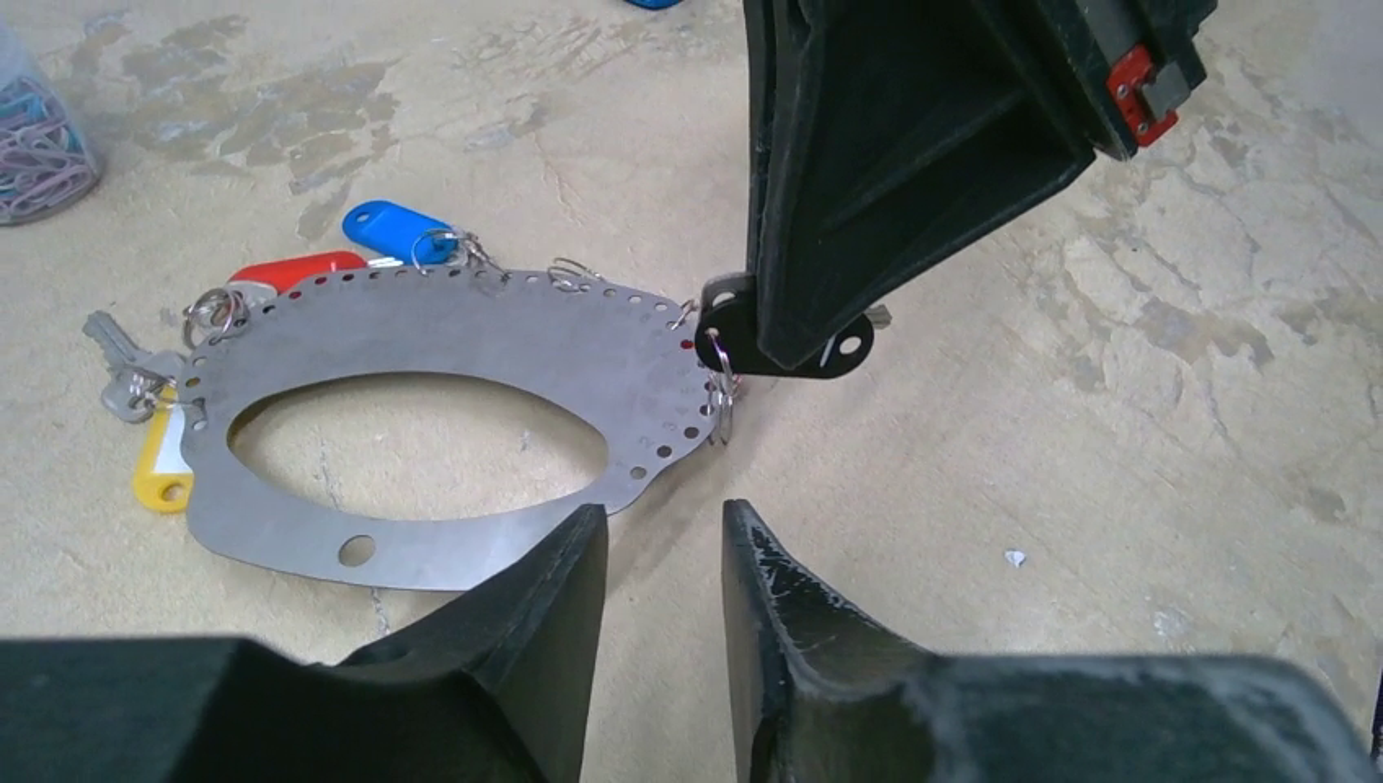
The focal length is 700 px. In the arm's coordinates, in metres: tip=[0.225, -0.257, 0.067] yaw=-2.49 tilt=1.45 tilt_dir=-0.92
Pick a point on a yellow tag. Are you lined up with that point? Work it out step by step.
Yellow tag: pixel (160, 472)
Going straight down, the gripper lands at: (668, 606)
Gap right in the picture ≈ -0.153 m
Gap up in the picture ≈ 0.036 m
Picture right, in the arm's axes = (cos(yaw), sin(yaw)) = (cos(-2.49), sin(-2.49)) = (-0.795, -0.606)
Picture up, in the arm's axes = (-sin(yaw), cos(yaw)) = (0.606, -0.795)
Move = gap right · picture right + gap up · picture up = -0.153 · (-0.795, -0.606) + 0.036 · (0.606, -0.795) = (0.143, 0.064) m
New position = tip + move = (0.225, -0.257) + (0.143, 0.064) = (0.368, -0.193) m
Distance to move = √(0.143² + 0.064²) = 0.157 m
Lined up (within 0.02 m)? 0.157 ≥ 0.02, so no
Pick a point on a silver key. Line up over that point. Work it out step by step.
Silver key: pixel (121, 369)
Going straight down, the gripper lands at: (668, 606)
Gap right in the picture ≈ -0.180 m
Gap up in the picture ≈ 0.072 m
Picture right, in the arm's axes = (cos(yaw), sin(yaw)) = (cos(-2.49), sin(-2.49)) = (-0.795, -0.606)
Picture up, in the arm's axes = (-sin(yaw), cos(yaw)) = (0.606, -0.795)
Move = gap right · picture right + gap up · picture up = -0.180 · (-0.795, -0.606) + 0.072 · (0.606, -0.795) = (0.187, 0.052) m
New position = tip + move = (0.225, -0.257) + (0.187, 0.052) = (0.412, -0.205) m
Distance to move = √(0.187² + 0.052²) = 0.194 m
Lined up to begin with (within 0.02 m)? 0.194 ≥ 0.02, so no
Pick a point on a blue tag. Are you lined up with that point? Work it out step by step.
Blue tag: pixel (390, 229)
Going straight down, the gripper lands at: (668, 606)
Gap right in the picture ≈ -0.105 m
Gap up in the picture ≈ 0.131 m
Picture right, in the arm's axes = (cos(yaw), sin(yaw)) = (cos(-2.49), sin(-2.49)) = (-0.795, -0.606)
Picture up, in the arm's axes = (-sin(yaw), cos(yaw)) = (0.606, -0.795)
Move = gap right · picture right + gap up · picture up = -0.105 · (-0.795, -0.606) + 0.131 · (0.606, -0.795) = (0.163, -0.041) m
New position = tip + move = (0.225, -0.257) + (0.163, -0.041) = (0.388, -0.298) m
Distance to move = √(0.163² + (-0.041)²) = 0.168 m
Lined up (within 0.02 m)? 0.168 ≥ 0.02, so no
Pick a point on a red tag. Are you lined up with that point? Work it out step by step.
Red tag: pixel (294, 271)
Going straight down, the gripper lands at: (668, 606)
Gap right in the picture ≈ -0.136 m
Gap up in the picture ≈ 0.114 m
Picture right, in the arm's axes = (cos(yaw), sin(yaw)) = (cos(-2.49), sin(-2.49)) = (-0.795, -0.606)
Picture up, in the arm's axes = (-sin(yaw), cos(yaw)) = (0.606, -0.795)
Move = gap right · picture right + gap up · picture up = -0.136 · (-0.795, -0.606) + 0.114 · (0.606, -0.795) = (0.177, -0.008) m
New position = tip + move = (0.225, -0.257) + (0.177, -0.008) = (0.402, -0.265) m
Distance to move = √(0.177² + (-0.008)²) = 0.177 m
Lined up (within 0.02 m)? 0.177 ≥ 0.02, so no
